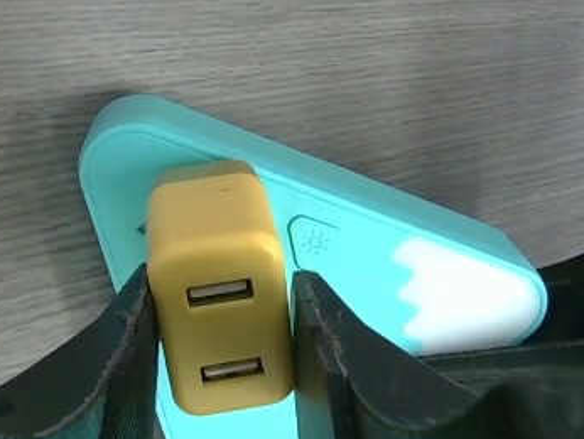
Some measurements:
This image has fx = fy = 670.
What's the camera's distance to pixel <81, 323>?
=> 196 mm
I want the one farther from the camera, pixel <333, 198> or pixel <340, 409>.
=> Pixel <333, 198>
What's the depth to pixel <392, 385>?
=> 85 mm
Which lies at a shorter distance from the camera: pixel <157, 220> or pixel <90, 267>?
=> Pixel <157, 220>
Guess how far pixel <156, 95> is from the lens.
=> 175 mm
